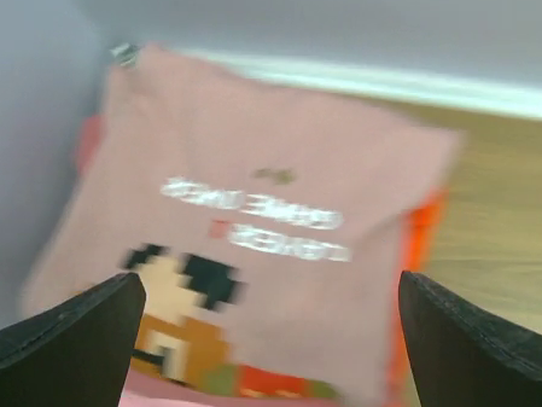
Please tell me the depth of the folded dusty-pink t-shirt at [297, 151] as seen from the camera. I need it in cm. about 32.6 cm
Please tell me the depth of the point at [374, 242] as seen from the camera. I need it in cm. about 29.7 cm
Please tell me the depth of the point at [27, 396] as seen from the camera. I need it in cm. about 8.6 cm
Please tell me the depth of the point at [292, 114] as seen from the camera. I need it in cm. about 34.5 cm
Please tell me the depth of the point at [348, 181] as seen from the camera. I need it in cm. about 31.4 cm
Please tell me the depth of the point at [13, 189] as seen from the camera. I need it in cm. about 36.5 cm
